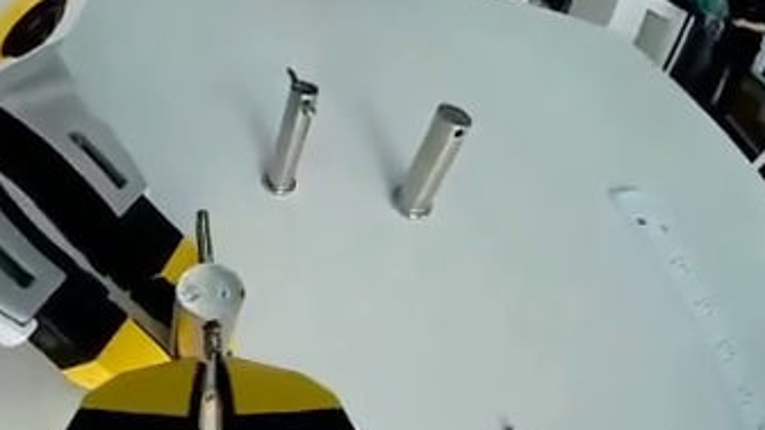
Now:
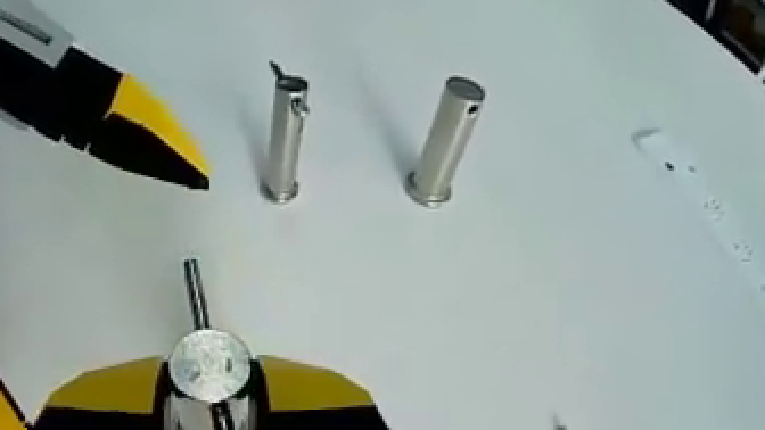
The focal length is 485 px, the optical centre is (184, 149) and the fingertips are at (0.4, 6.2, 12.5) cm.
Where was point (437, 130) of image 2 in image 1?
[425, 150]
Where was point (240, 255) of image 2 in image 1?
[238, 234]
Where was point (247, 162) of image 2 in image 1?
[253, 155]
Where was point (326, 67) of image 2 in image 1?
[336, 85]
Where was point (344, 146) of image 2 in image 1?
[340, 155]
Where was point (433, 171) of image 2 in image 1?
[418, 187]
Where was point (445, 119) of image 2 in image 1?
[433, 140]
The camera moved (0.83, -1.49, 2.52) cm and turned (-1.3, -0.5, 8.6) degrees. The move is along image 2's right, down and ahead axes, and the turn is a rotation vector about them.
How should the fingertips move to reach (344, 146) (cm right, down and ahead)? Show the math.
Same point in image 1: (340, 155)
Lens distortion: small
Corrected for the turn = (340, 155) rotated by (1.3, 0.5, -8.6) degrees = (343, 120)
Disparity in y = 120 − 146 = -26 px
Pixels from centre = 120 − 149 = -29 px
Depth = (focal length × move down − pixels from centre × move ahead) / disparity = (485 × (-1.49) − (-29) × 2.52) / (-26) = (-722.65 − (-73.08)) / (-26) = -649.57 / (-26) = 25.0 cm
Right of the camera ≈ 8.6 cm
Down from the camera ≈ -0.1 cm
From the fingertips = (right, down, depth) − fingertips = (8.6, -0.1, 25.0) − (0.4, 6.2, 12.5) = (8.2, -6.3, 12.5) cm
Between the fingers? no
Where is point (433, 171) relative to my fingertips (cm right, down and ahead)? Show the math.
Same point in image 1: (418, 187)
Lens distortion: too large to triangulate
Depth by eye ≈ 20.9 cm
Right of the camera ≈ 11.9 cm
Down from the camera ≈ 1.1 cm
From the fingertips = (right, down, depth) − fingertips = (11.9, 1.1, 20.9) − (0.4, 6.2, 12.5) = (11.5, -5.1, 8.4) cm
Between the fingers? no
